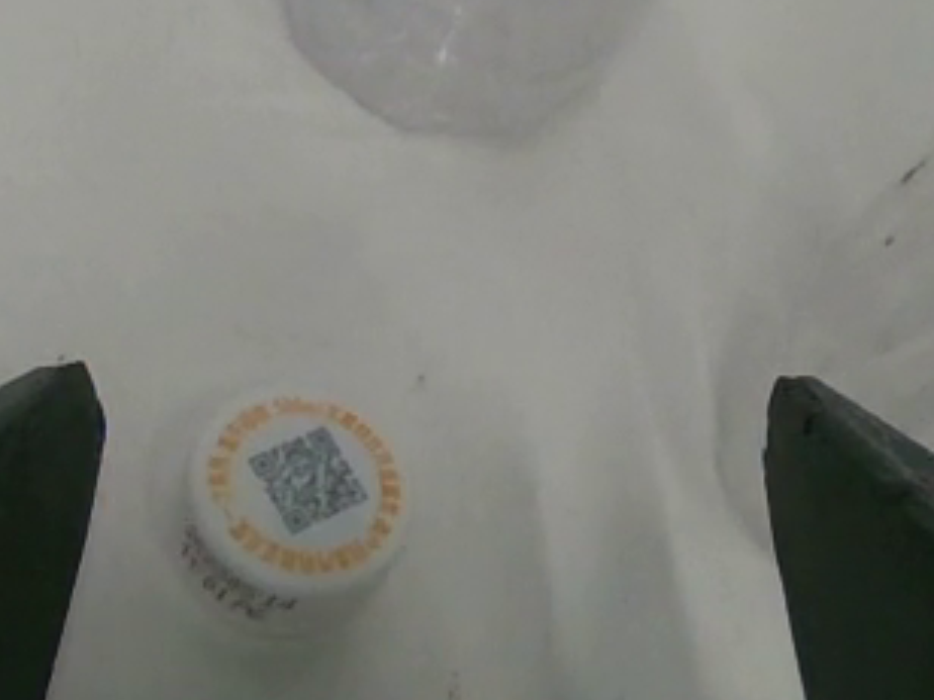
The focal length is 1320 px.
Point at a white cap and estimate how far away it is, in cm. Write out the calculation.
Location: (295, 495)
Edges: (292, 395), (292, 631)
Size in pixels = 631 - 395 = 236 px
Actual size: about 2.9 cm
Depth = focal length * actual size / size in pixels = 1320 * 2.9 / 236 = 16.2 cm
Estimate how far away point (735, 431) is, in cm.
20.7
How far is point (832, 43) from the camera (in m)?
0.278
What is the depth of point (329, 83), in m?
0.219
